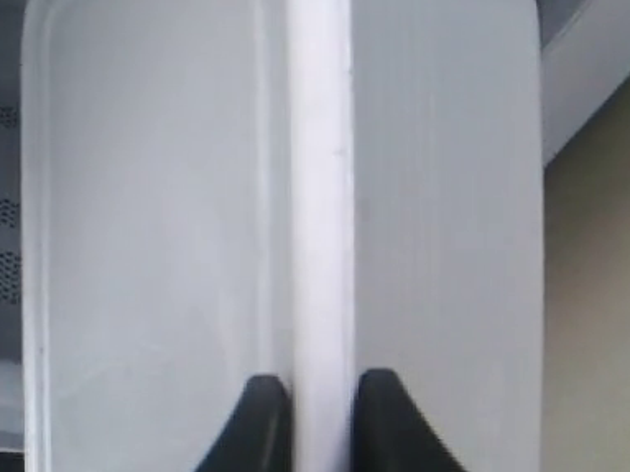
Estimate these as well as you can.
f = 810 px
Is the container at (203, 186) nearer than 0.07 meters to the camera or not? nope
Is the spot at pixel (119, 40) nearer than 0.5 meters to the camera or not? yep
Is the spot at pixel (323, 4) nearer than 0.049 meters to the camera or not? nope
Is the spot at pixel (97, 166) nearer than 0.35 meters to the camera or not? yep
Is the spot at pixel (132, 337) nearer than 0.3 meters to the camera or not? yep
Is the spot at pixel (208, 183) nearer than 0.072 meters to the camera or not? nope
